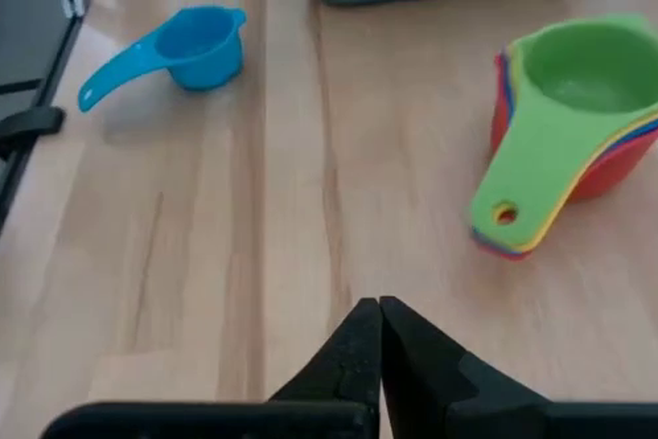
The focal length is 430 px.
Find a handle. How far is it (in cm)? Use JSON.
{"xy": [136, 61], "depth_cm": 31.0}
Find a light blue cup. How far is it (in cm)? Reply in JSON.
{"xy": [192, 46], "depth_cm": 33.6}
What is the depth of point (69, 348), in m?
0.235
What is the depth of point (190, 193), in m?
0.281
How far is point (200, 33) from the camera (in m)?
0.333
